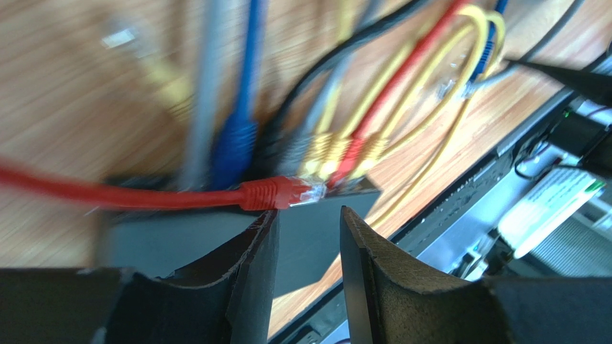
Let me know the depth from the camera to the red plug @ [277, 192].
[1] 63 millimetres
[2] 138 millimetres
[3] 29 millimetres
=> [2] 138 millimetres
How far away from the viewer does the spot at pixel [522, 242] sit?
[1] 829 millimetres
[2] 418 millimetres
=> [1] 829 millimetres
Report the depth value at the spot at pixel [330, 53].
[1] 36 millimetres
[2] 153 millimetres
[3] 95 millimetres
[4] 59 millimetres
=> [2] 153 millimetres
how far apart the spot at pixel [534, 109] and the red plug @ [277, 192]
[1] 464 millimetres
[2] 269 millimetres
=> [1] 464 millimetres
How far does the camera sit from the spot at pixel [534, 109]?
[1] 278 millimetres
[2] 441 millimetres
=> [2] 441 millimetres
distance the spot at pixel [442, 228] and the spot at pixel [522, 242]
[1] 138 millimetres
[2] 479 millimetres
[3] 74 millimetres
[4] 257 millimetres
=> [2] 479 millimetres
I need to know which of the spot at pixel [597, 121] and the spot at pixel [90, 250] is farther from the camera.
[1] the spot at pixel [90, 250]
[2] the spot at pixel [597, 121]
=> [2] the spot at pixel [597, 121]
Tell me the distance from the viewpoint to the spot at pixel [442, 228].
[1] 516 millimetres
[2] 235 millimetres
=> [1] 516 millimetres
